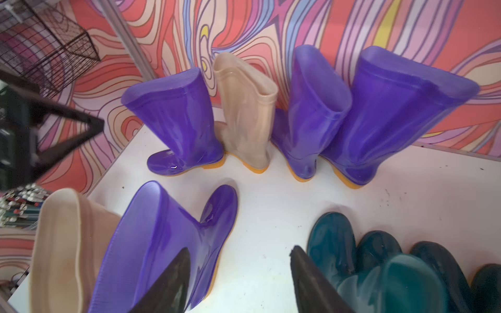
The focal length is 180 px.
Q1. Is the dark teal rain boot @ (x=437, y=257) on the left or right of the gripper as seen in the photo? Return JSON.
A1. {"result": "right"}

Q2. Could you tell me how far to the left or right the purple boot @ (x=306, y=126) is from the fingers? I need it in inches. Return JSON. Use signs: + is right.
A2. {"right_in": 4.4}

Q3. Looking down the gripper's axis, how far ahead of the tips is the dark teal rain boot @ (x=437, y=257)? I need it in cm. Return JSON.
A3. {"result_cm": 15.0}

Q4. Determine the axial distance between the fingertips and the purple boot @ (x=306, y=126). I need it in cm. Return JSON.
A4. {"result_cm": 23.6}

